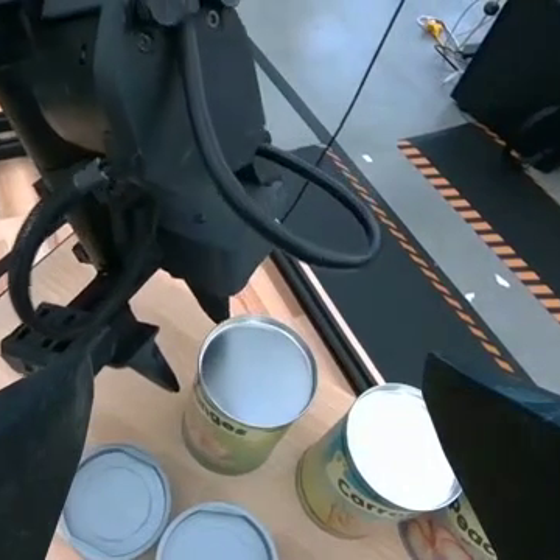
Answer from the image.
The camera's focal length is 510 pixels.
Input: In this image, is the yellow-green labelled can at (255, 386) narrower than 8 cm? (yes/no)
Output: yes
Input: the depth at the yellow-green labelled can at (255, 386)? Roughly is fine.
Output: ~28 cm
